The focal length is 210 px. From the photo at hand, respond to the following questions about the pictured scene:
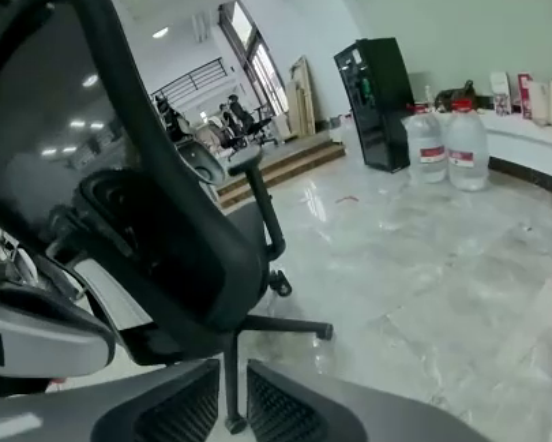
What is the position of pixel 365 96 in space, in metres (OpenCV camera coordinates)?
(0.734, -1.000, 1.533)

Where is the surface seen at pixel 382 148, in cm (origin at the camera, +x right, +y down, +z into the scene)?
(88.5, -61.5, 165.1)

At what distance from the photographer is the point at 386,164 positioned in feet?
5.553

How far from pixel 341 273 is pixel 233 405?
700mm

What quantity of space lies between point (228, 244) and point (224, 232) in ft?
0.074

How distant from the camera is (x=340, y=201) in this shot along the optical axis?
1.572 meters

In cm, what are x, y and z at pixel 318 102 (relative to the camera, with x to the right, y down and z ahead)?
(70.0, -186.0, 313.3)

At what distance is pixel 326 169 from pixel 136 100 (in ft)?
7.560

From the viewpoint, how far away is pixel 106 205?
0.268 metres

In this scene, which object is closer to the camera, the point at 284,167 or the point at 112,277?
the point at 112,277

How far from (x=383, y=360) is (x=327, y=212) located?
1.081 metres

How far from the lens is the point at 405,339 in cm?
55.8

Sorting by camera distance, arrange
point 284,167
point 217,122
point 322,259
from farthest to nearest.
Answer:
point 217,122
point 284,167
point 322,259

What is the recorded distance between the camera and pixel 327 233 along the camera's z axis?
1.247m

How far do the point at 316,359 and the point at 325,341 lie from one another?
73 millimetres

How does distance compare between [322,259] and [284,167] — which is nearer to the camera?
[322,259]

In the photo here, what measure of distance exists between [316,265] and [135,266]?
883 millimetres

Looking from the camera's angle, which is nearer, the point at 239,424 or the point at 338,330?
the point at 239,424

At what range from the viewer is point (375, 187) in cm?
155.7

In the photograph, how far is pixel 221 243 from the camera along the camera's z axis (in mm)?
334

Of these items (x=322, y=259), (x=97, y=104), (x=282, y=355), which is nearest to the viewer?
(x=97, y=104)

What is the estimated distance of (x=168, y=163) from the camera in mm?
276

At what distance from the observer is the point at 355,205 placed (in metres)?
1.439
